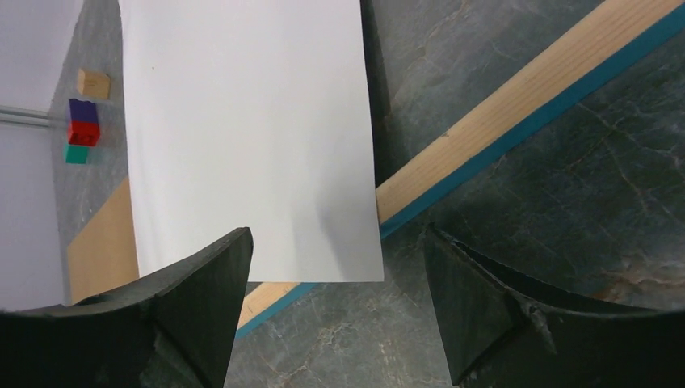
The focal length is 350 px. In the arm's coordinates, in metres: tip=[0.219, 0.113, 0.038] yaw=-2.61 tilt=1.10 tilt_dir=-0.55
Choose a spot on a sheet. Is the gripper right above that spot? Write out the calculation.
Sheet: at (245, 93)
Spot straight below the gripper: (364, 231)
Gap right in the image ≈ -0.098 m
Gap up in the image ≈ 0.084 m
Image right, in the arm's axes = (cos(yaw), sin(yaw)) = (cos(-2.61), sin(-2.61)) = (-0.862, -0.507)
Image up, in the arm's axes = (-sin(yaw), cos(yaw)) = (0.507, -0.862)
Move = gap right × image right + gap up × image up = -0.098 × (-0.862, -0.507) + 0.084 × (0.507, -0.862) = (0.127, -0.023) m
New position = tip + move = (0.219, 0.113) + (0.127, -0.023) = (0.346, 0.090) m
Length of the move = √(0.127² + (-0.023)²) = 0.129 m
Lined up (within 0.02 m)? 0.129 ≥ 0.02, so no
